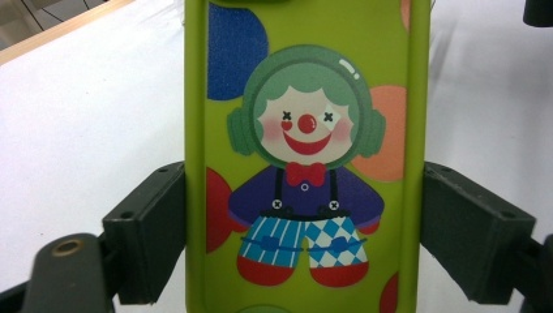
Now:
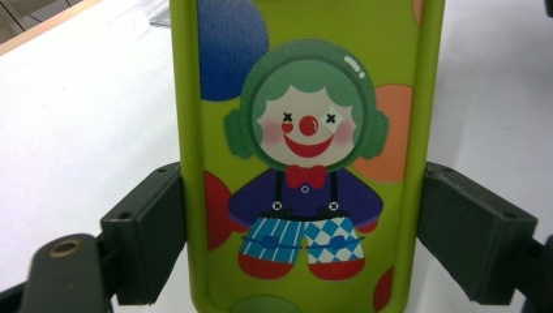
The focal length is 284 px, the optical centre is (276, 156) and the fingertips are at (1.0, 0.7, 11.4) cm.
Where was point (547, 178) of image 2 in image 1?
[545, 180]
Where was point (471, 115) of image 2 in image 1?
[478, 124]
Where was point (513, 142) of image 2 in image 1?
[515, 149]
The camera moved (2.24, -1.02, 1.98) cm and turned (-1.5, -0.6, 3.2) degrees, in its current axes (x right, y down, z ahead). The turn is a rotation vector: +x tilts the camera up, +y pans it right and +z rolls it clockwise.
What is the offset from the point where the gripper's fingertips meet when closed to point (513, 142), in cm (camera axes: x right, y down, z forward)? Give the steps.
In image 1: (515, 149)
Lens distortion: small
Corrected for the turn = (515, 149) rotated by (1.5, 0.6, -3.2) degrees = (520, 128)
Parallax in y = 128 - 142 = -14 px
Pixels from centre = 128 - 156 = -28 px
Depth = (focal length · move down - pixels from centre · move ahead) / parallax = (284 · (-1.02) - (-28) · 1.98) / (-14) = (-289.68 - (-55.44)) / (-14) = -234.24 / (-14) = 16.7 cm
Right of the camera ≈ 14.1 cm
Down from the camera ≈ -0.8 cm
From the fingertips = (right, down, depth) - fingertips = (14.1, -0.8, 16.7) - (1.0, 0.7, 11.4) = (13.1, -1.5, 5.3) cm
Between the fingers? no
